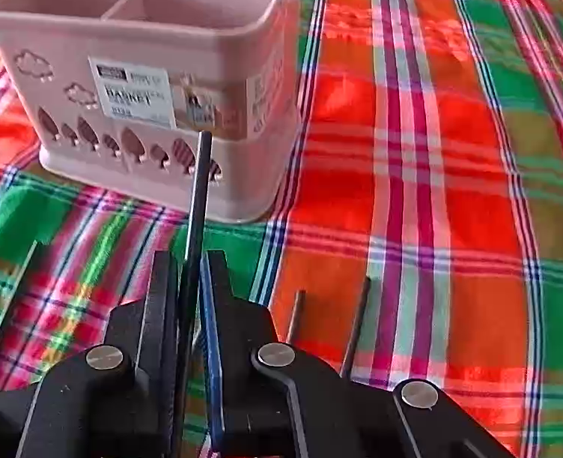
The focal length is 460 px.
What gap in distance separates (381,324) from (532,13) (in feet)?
1.21

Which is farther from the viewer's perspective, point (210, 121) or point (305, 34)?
point (305, 34)

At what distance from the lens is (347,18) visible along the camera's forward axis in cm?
35.4

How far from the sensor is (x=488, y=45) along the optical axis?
34.2 centimetres

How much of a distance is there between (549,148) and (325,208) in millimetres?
167

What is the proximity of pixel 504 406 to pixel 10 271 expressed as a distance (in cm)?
24.9

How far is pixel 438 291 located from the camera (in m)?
0.21

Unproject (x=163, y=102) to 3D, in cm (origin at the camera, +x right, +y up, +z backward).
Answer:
(-4.9, 5.3, -18.4)

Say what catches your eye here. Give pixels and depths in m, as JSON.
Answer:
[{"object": "pink divided basket", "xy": [150, 66], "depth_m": 0.168}]

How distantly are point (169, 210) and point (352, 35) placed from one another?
20.7 centimetres

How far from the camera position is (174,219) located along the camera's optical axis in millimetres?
234

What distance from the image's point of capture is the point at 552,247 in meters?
0.23

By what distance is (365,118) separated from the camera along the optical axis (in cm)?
28.1

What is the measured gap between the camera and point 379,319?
20.5cm

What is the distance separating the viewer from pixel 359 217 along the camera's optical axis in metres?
0.23

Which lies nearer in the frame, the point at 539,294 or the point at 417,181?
the point at 539,294

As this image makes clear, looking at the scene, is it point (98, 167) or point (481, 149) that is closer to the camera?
point (98, 167)

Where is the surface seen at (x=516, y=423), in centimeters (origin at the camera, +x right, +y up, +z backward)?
(10.9, -9.0, -17.5)
